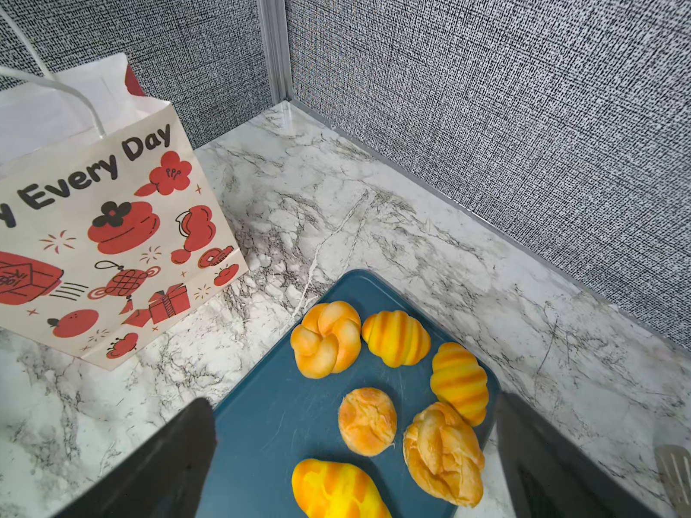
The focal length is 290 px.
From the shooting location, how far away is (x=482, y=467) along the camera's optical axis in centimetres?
31.5

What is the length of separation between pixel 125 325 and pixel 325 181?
38.4 centimetres

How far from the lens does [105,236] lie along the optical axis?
0.27 m

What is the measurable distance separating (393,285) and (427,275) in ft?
0.20

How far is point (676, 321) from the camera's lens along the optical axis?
0.44 metres

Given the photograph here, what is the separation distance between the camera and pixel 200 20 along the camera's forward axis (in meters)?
0.52

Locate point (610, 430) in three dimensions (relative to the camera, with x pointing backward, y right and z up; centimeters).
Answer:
(-37.2, 34.6, -20.8)

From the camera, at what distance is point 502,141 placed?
18.45 inches

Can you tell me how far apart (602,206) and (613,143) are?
0.09 meters

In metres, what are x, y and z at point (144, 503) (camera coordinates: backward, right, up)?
(-0.069, -0.046, -0.052)

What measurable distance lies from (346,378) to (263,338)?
127 millimetres

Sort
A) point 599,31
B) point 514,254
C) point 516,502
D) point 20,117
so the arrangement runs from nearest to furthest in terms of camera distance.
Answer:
point 516,502 < point 20,117 < point 599,31 < point 514,254

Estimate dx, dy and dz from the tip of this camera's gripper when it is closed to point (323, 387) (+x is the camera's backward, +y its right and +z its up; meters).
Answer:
(-0.285, -0.031, -0.107)

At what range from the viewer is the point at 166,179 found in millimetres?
276

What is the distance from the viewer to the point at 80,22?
41.9 cm

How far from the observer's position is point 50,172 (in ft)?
0.71

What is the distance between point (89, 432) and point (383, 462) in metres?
0.34

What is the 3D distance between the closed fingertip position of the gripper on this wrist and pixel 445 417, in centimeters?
28.3

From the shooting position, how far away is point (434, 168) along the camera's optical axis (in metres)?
0.58

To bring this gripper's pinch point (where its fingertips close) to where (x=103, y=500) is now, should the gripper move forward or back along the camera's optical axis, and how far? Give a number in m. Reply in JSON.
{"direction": "back", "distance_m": 0.034}

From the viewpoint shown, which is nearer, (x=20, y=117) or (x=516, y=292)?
(x=20, y=117)

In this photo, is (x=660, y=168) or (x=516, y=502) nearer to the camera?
(x=516, y=502)

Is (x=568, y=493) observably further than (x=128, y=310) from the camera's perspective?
No

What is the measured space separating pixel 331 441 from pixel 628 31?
0.56 meters

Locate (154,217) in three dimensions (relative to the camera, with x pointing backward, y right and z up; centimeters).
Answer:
(-29.0, -18.7, 3.9)

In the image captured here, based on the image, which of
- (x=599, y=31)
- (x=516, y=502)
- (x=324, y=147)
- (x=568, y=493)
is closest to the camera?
(x=568, y=493)

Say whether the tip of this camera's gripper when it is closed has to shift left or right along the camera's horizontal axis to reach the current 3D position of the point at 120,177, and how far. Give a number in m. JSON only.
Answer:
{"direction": "left", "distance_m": 0.192}
